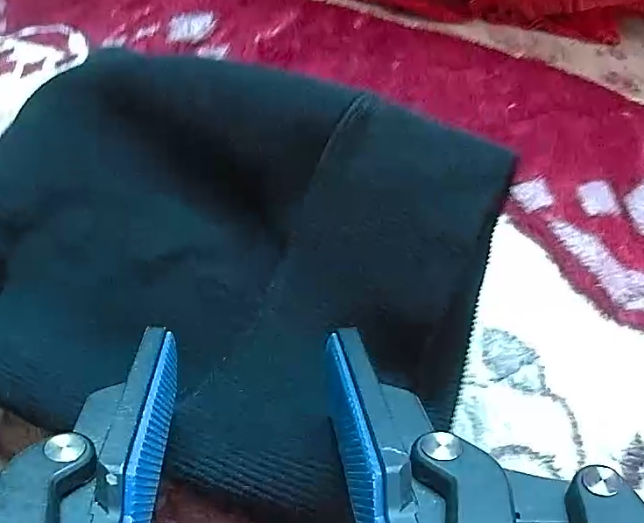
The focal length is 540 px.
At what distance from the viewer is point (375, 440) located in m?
0.087

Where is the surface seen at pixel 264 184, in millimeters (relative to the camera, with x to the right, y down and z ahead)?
(-18, -24, 166)

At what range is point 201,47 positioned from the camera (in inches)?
11.25

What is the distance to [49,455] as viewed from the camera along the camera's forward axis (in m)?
0.073

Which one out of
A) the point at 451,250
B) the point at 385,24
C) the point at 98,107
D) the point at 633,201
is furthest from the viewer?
the point at 385,24

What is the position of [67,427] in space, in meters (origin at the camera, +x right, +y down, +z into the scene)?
(-0.070, 0.049, 0.136)

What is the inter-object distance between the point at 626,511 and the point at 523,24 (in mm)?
344

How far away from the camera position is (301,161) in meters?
0.160

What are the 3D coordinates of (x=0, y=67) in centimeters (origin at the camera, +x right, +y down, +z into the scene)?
(-23.3, -14.0, 32.5)

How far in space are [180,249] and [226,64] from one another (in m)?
0.066

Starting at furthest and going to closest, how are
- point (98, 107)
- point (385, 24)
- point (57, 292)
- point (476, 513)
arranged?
point (385, 24) > point (98, 107) > point (57, 292) > point (476, 513)

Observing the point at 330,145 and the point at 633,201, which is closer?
the point at 330,145

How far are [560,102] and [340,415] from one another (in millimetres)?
212

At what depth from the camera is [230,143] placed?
0.169 meters

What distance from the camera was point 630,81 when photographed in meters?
0.292

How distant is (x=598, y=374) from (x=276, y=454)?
4.80 inches

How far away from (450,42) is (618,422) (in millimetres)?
213

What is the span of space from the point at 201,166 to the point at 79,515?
0.128 meters

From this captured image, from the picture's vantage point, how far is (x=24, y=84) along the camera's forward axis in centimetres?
30.2

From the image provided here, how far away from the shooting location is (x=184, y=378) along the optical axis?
0.148 meters

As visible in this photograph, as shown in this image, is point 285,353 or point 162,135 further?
point 162,135

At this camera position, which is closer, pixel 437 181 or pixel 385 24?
pixel 437 181

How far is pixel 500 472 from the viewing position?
0.077m
